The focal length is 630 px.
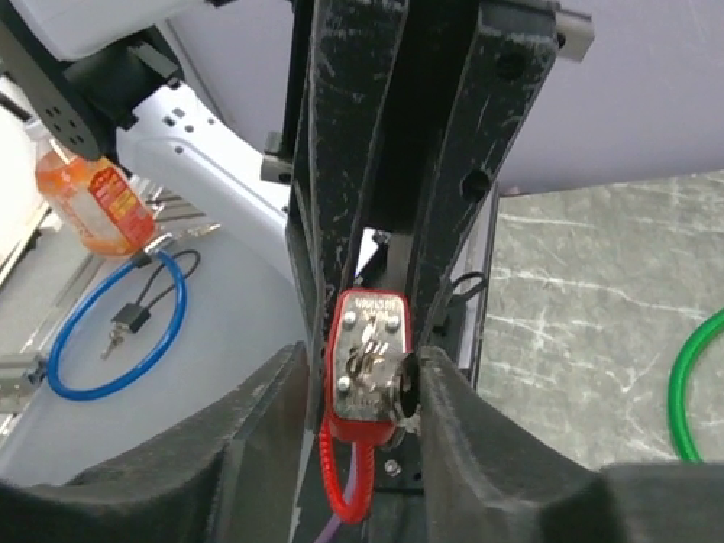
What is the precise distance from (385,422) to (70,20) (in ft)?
1.124

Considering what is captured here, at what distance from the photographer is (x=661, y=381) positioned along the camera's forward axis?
474 millimetres

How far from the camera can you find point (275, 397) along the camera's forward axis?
10.9 cm

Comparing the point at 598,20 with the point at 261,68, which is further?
the point at 261,68

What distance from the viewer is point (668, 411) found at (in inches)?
17.68

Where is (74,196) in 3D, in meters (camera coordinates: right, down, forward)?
(-0.357, -0.093, 0.793)

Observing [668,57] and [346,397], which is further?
[668,57]

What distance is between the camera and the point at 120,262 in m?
0.867

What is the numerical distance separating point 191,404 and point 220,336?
8.6 centimetres

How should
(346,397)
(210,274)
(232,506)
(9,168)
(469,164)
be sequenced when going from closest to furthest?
(232,506), (346,397), (469,164), (210,274), (9,168)

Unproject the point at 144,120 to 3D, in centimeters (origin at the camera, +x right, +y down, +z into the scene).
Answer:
(-15.1, -10.5, 44.3)

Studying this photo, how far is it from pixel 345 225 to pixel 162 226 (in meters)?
0.787

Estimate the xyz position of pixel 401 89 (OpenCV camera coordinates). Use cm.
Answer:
(1.1, -5.0, 17.2)

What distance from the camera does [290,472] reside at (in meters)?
0.125

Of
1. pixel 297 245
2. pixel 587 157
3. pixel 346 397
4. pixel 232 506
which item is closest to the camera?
pixel 232 506

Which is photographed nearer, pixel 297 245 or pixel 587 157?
pixel 297 245

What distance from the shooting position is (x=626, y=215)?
2.015 ft

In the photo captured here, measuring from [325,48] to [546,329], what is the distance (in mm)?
442

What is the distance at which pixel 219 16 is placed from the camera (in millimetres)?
660

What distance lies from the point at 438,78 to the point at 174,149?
314 mm

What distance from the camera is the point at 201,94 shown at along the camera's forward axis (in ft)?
2.355

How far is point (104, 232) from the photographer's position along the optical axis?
0.835 m

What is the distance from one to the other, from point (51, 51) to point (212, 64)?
30.9cm
